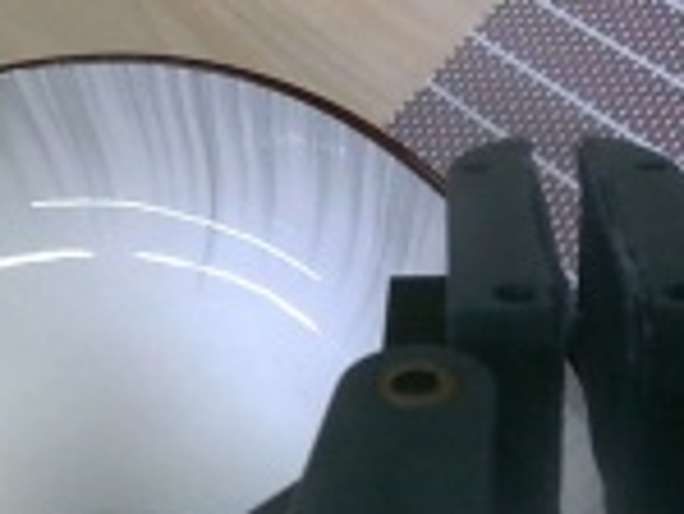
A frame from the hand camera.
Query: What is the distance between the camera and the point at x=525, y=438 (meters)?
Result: Maybe 0.077 meters.
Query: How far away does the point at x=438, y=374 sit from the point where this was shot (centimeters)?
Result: About 6.9 centimeters from the camera.
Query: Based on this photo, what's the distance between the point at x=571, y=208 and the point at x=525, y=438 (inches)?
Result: The distance is about 3.6 inches.
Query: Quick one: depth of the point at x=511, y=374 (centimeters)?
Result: Approximately 7.6 centimeters.
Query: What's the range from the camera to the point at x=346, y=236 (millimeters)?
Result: Looks like 149 millimeters.
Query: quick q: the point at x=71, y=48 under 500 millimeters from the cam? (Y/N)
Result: Y
